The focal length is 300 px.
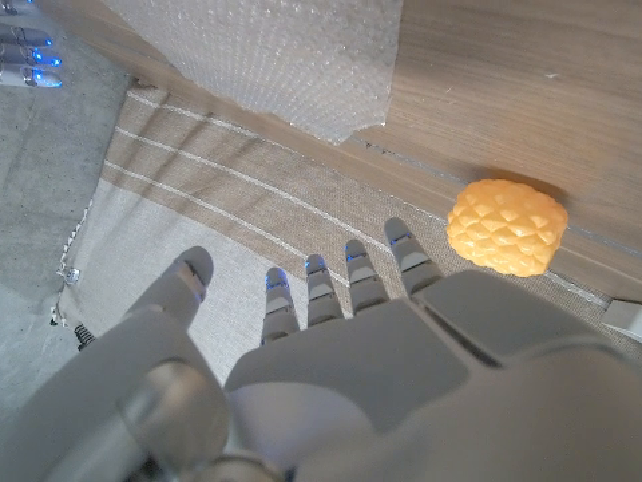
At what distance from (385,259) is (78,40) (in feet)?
3.210

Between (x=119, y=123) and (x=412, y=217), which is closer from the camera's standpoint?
(x=412, y=217)

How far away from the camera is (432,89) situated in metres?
0.243

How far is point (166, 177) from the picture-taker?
87.2 cm

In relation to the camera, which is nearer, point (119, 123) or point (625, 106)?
point (625, 106)

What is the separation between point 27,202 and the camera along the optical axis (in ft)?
2.622

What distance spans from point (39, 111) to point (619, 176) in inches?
44.89

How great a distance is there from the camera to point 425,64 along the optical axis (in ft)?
0.717

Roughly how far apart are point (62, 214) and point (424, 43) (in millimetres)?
1165

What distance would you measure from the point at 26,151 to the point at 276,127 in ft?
2.410

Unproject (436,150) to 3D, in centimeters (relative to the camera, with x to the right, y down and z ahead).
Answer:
(12.5, -9.1, 34.6)

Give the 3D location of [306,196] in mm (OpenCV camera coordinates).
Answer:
(-39, -103, 753)

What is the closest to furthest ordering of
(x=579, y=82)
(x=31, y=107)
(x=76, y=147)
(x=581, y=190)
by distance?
(x=579, y=82) → (x=581, y=190) → (x=31, y=107) → (x=76, y=147)

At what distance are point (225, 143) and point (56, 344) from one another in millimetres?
1043

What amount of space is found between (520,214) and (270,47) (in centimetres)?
27.8

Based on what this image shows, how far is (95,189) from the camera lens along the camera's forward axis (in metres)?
0.971

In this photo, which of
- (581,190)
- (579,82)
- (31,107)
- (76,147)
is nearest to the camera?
(579,82)

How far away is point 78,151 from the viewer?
0.872 metres

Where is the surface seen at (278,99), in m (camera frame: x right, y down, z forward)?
(-0.062, -0.185, 0.427)

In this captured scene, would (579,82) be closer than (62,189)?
Yes

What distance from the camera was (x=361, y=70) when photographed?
10.07 inches

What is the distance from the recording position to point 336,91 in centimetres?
31.4

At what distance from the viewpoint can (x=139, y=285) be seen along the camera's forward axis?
88.8 centimetres
